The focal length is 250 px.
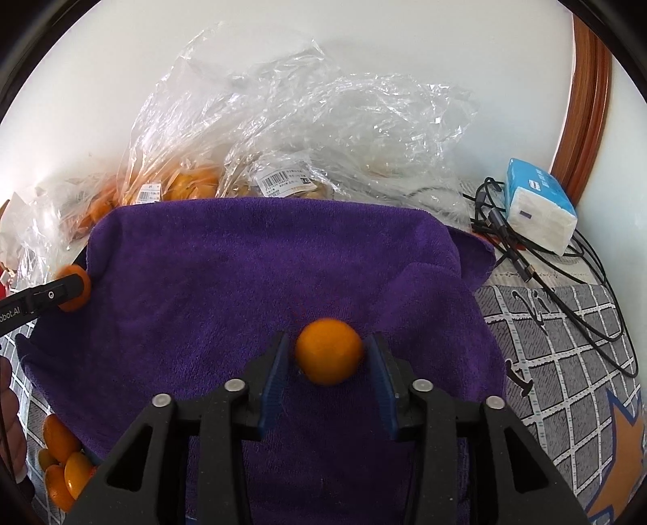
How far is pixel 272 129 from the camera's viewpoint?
0.761 feet

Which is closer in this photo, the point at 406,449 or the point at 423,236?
the point at 406,449

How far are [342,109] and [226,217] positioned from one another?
0.155m

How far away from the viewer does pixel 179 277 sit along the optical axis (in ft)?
0.573

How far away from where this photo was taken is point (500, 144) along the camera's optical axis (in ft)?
0.897

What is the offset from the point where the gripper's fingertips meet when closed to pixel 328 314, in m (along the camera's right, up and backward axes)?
(-0.001, 0.012, -0.024)

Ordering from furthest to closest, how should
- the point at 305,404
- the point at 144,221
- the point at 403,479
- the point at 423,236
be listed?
the point at 144,221 → the point at 423,236 → the point at 305,404 → the point at 403,479

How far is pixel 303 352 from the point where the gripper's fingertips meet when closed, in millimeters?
21

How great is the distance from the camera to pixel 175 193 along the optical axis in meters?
0.230

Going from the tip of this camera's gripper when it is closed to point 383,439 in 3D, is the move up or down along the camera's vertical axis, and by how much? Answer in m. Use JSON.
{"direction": "down", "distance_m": 0.045}

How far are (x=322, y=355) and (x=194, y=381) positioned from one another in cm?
8.2

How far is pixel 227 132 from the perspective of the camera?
24.3 centimetres

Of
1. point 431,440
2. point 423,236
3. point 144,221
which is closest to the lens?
point 431,440

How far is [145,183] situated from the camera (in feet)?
0.792

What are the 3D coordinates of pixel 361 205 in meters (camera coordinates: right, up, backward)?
(0.024, 0.051, -0.178)

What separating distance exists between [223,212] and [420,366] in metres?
0.183

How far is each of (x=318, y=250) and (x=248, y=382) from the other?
0.127 meters

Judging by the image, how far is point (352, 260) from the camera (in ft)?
0.599

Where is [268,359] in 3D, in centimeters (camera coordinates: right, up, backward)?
(-2.3, -3.2, -8.9)

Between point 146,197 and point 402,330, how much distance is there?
304mm

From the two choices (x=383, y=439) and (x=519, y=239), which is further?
(x=519, y=239)

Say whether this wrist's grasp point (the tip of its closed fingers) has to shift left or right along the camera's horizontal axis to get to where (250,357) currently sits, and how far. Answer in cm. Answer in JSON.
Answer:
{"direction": "left", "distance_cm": 4.6}

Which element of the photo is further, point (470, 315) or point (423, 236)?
point (423, 236)

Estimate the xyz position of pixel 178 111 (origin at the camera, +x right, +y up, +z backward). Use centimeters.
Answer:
(-18.4, 20.1, -21.4)

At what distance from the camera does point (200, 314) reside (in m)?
0.153

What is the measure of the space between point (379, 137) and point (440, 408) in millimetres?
253

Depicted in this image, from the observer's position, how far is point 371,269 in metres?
0.176
